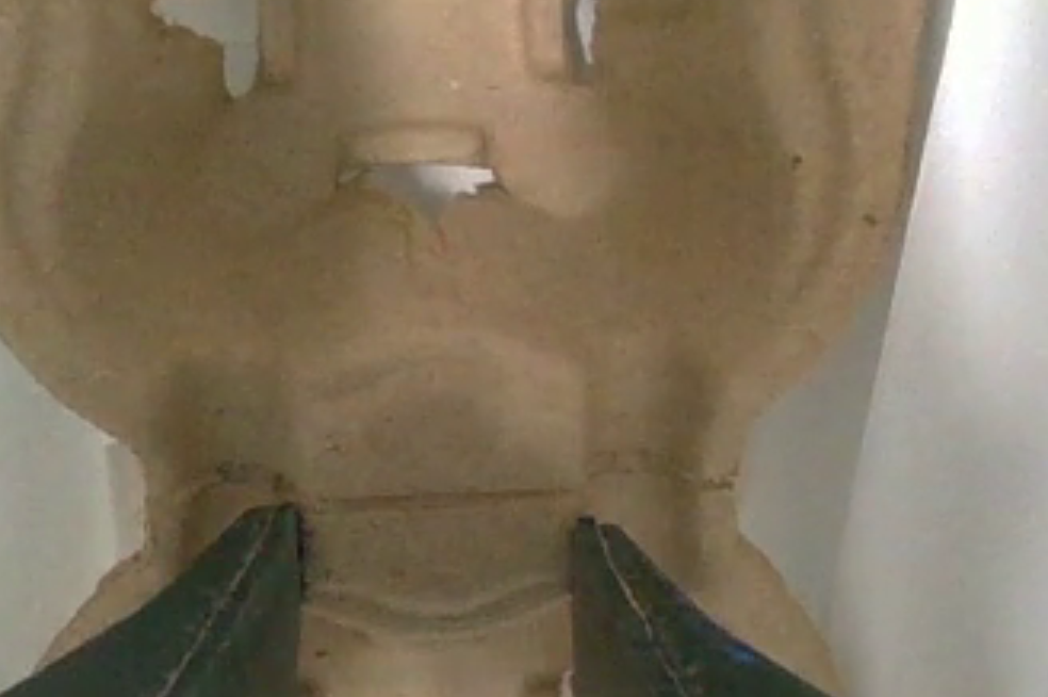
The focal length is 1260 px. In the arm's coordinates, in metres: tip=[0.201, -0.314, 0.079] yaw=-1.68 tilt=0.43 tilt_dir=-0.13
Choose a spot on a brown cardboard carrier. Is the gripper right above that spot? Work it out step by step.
Brown cardboard carrier: at (634, 1)
Spot straight below the gripper: (436, 546)
Offset right in the image ≈ 0.021 m
Offset up in the image ≈ 0.061 m
Image right, in the arm's axes = (cos(yaw), sin(yaw)) = (cos(-1.68), sin(-1.68)) = (-0.109, -0.994)
Image up, in the arm's axes = (-sin(yaw), cos(yaw)) = (0.994, -0.109)
Move = offset right × image right + offset up × image up = 0.021 × (-0.109, -0.994) + 0.061 × (0.994, -0.109) = (0.058, -0.028) m
Goal = tip + move = (0.201, -0.314) + (0.058, -0.028) = (0.259, -0.342) m
Length of the move = √(0.058² + (-0.028)²) = 0.064 m
Lined up (within 0.02 m)? 0.064 ≥ 0.02, so no
